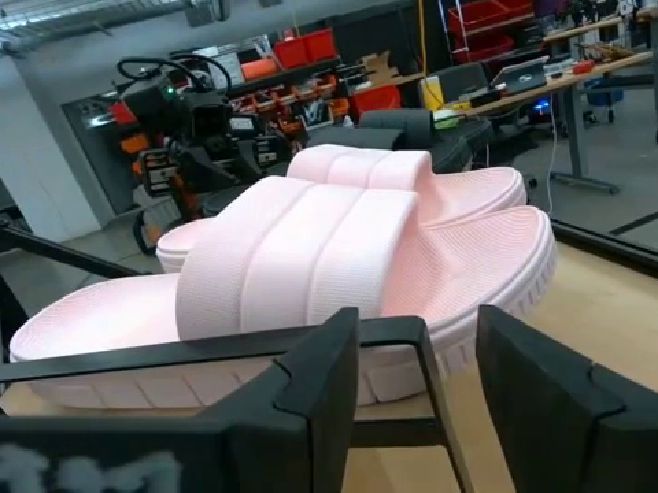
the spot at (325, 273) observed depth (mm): 148
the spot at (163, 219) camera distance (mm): 2589
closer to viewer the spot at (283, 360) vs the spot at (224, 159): spot at (283, 360)
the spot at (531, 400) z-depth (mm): 73
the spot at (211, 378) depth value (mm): 158
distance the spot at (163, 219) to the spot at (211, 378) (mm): 2591
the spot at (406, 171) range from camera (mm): 236
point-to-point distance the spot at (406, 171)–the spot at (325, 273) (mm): 110
